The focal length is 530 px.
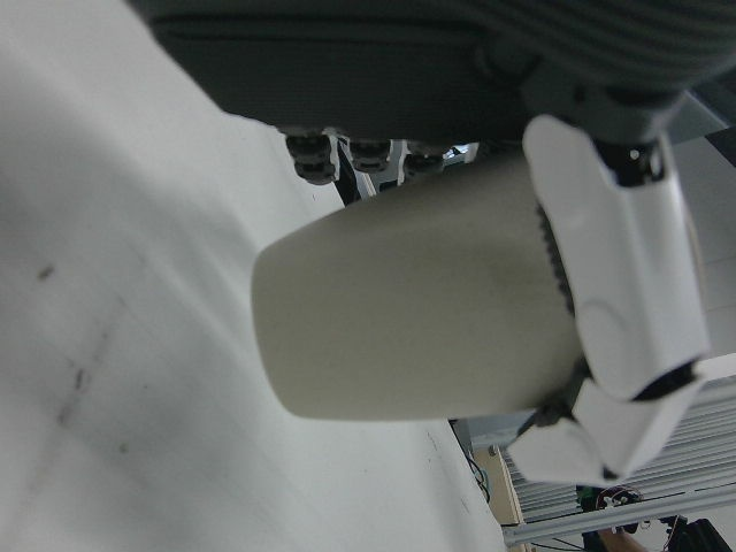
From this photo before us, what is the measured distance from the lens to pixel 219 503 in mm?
224

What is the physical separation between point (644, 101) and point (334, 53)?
4.2 cm

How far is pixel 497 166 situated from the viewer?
11.2cm

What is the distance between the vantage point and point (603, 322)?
0.257 feet

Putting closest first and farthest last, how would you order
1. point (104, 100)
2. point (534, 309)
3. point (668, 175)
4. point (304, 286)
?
point (668, 175) < point (534, 309) < point (304, 286) < point (104, 100)

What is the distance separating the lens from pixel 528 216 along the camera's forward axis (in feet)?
0.339

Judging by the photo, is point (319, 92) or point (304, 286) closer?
point (319, 92)

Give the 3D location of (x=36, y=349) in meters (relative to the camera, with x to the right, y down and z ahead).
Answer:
(-0.100, 0.023, 0.159)

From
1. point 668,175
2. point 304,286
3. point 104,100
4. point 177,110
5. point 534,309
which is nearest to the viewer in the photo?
point 668,175

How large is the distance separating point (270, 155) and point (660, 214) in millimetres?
370

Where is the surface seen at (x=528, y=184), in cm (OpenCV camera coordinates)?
(3.2, -1.8, 10.6)

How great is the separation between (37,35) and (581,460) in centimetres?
22.6

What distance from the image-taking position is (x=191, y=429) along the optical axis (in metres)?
0.220

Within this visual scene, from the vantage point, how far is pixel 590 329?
0.081m

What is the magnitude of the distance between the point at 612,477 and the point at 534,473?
2.1cm

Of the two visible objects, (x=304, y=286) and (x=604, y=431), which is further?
(x=304, y=286)

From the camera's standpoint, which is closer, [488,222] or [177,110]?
[488,222]

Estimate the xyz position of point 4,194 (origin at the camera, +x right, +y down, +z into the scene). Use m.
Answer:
(-0.112, -0.024, 0.163)

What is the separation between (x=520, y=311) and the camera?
0.346 feet

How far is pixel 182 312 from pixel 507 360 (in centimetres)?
17.1

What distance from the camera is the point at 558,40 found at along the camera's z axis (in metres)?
0.060

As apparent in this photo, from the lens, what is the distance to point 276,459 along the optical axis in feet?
0.930

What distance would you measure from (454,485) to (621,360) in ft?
2.573
